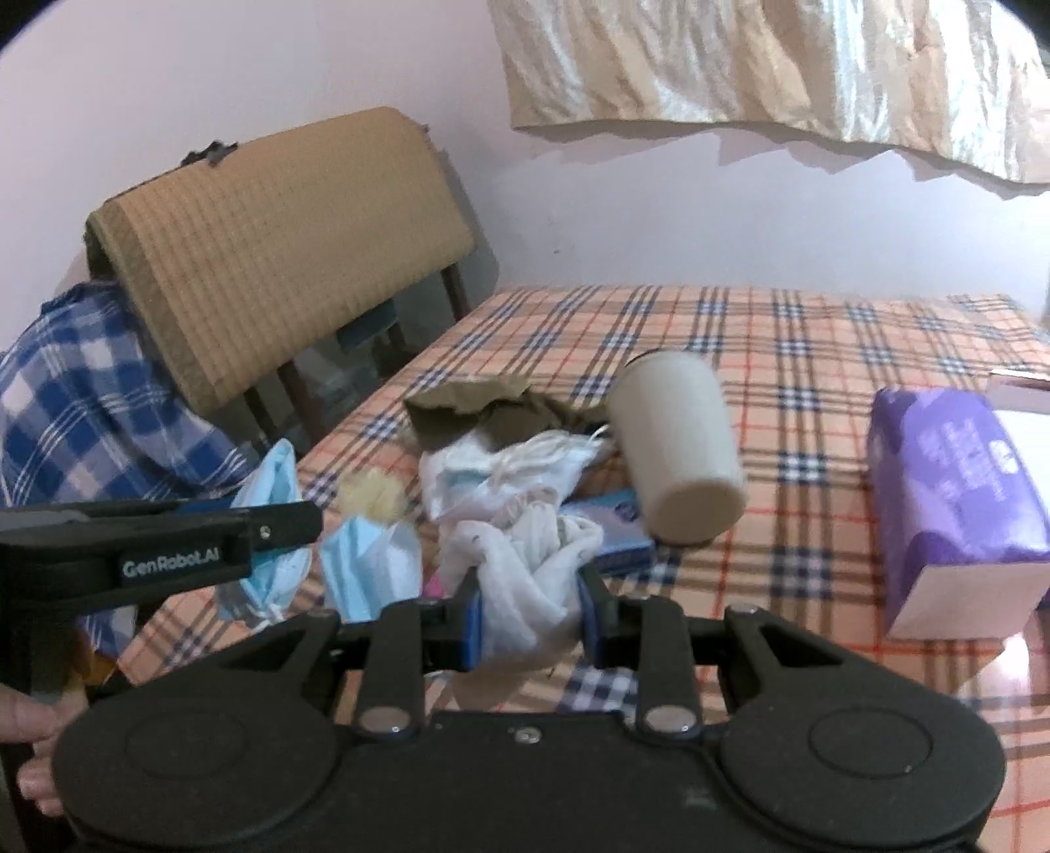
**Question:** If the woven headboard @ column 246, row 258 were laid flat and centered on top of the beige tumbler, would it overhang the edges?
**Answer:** yes

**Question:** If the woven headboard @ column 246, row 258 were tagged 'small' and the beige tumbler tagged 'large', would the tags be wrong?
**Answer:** yes

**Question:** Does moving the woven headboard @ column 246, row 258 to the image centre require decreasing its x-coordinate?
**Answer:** no

